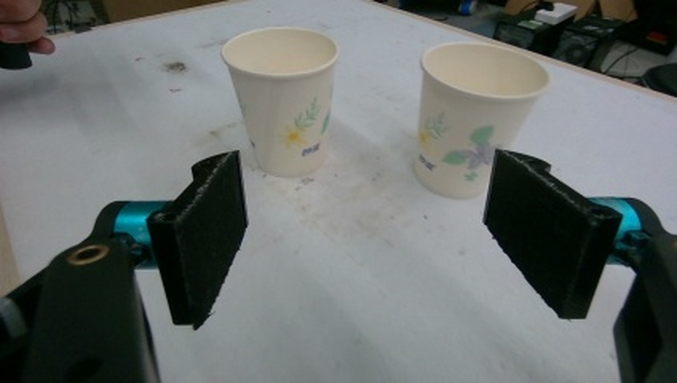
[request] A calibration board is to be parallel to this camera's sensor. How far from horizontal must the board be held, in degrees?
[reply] 47
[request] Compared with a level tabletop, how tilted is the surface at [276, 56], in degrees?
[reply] 71
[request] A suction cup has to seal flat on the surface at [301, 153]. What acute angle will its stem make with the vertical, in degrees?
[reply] 83
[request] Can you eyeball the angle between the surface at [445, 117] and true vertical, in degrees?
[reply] 7
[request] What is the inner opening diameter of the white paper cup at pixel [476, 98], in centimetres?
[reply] 6.6
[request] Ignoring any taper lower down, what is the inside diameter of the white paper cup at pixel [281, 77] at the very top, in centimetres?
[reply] 6.4
